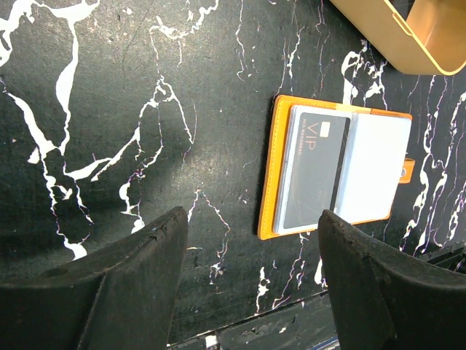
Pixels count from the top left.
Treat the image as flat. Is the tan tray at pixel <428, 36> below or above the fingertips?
above
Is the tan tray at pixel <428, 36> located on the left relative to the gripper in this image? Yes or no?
no
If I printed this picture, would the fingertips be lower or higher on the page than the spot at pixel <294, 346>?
higher
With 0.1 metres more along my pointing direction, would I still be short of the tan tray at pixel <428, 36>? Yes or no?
yes
